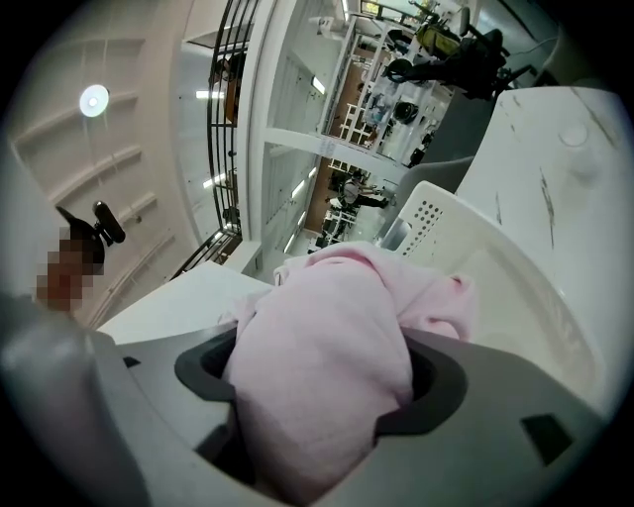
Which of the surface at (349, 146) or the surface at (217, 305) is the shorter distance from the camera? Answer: the surface at (217, 305)
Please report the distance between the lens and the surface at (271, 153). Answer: 2.53 meters
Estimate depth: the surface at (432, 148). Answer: 1.51 meters
